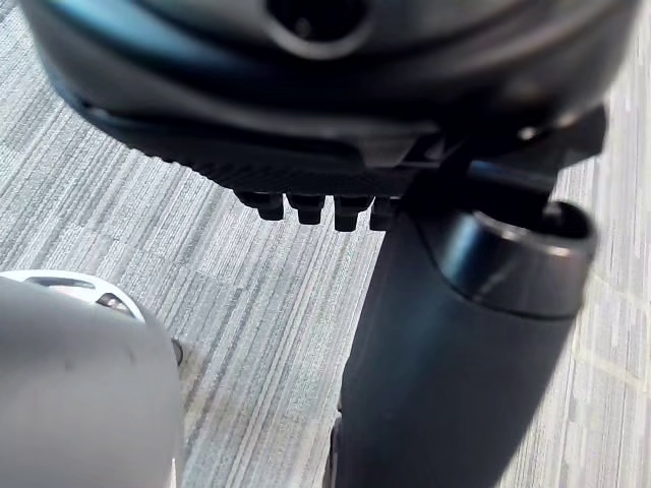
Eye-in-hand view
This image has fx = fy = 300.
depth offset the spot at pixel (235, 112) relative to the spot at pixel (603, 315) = -89.3 cm
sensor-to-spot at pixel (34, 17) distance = 6.0 cm
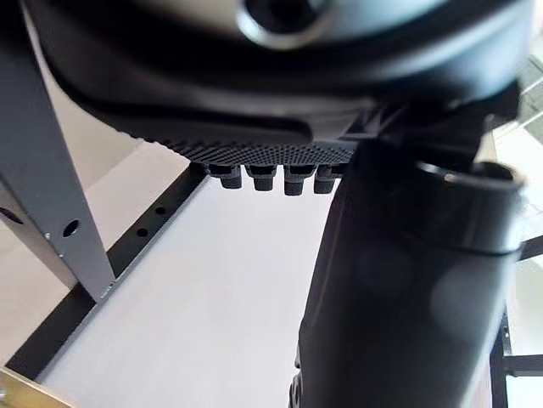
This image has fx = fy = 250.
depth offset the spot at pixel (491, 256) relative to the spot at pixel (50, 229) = -3.5 cm
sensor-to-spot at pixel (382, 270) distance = 5.3 cm
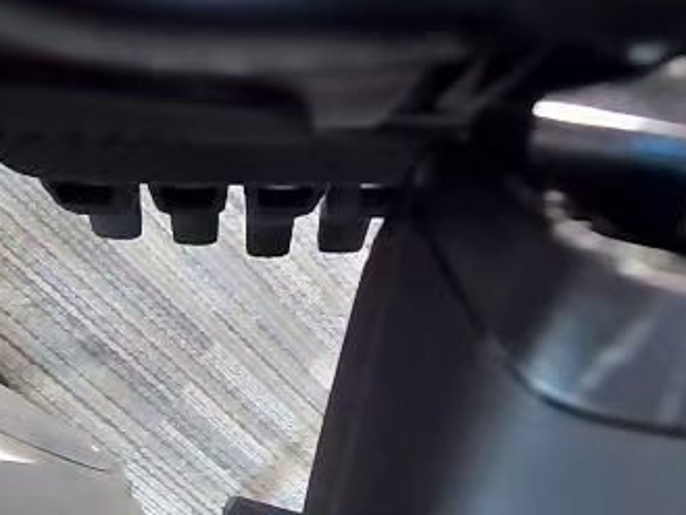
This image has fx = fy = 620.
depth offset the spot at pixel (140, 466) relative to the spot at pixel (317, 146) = 43.5 cm
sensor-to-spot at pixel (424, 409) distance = 5.4 cm
